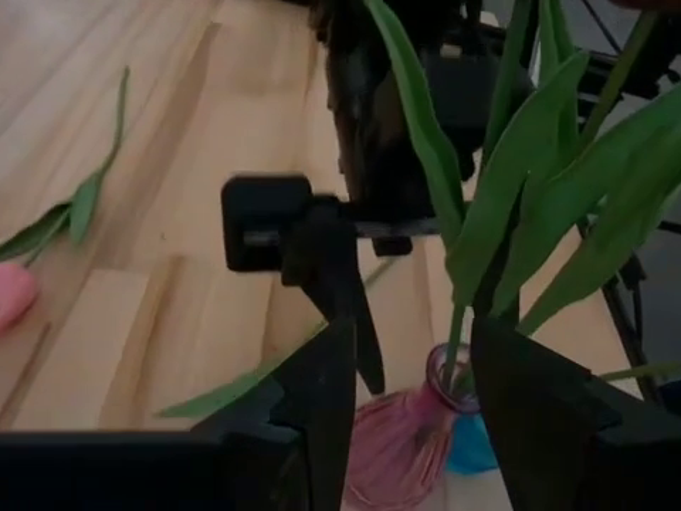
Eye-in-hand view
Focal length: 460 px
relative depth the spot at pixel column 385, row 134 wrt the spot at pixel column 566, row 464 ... 143 mm
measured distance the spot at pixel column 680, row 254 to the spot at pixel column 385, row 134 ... 2159 mm
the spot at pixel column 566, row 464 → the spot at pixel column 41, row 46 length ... 639 mm
